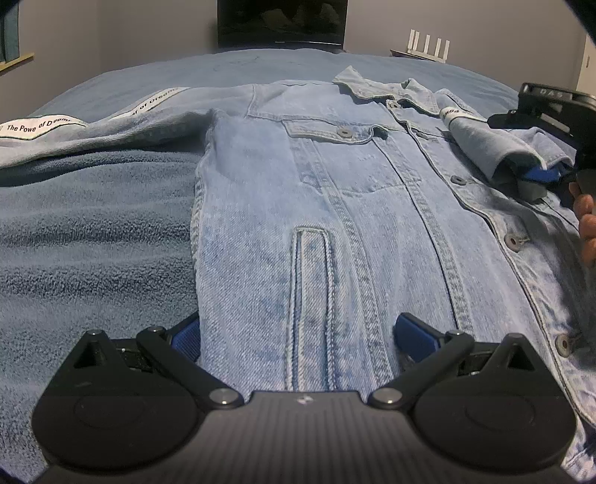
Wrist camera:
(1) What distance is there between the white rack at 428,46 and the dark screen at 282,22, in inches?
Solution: roughly 38.5in
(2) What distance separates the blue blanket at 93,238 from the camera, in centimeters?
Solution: Estimated at 15.7cm.
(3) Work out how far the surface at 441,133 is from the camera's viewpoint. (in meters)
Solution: It's 0.354m away.
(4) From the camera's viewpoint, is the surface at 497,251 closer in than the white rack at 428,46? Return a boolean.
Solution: True
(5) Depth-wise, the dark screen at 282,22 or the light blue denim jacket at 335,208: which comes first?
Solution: The light blue denim jacket sits closer.
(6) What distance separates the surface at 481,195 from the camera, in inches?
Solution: The surface at 481,195 sits about 9.5in away.
